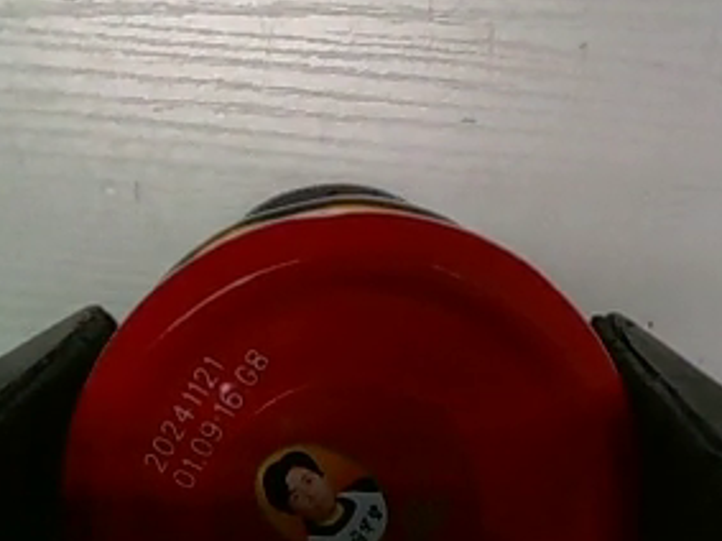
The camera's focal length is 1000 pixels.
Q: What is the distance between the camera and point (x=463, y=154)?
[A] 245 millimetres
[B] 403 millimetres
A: [A]
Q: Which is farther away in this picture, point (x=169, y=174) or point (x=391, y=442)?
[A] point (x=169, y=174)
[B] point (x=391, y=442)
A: [A]
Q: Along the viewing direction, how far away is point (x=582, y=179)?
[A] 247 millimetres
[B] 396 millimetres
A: [A]
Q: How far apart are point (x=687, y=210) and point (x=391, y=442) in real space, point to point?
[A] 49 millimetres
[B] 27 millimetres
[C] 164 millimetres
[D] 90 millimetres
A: [C]
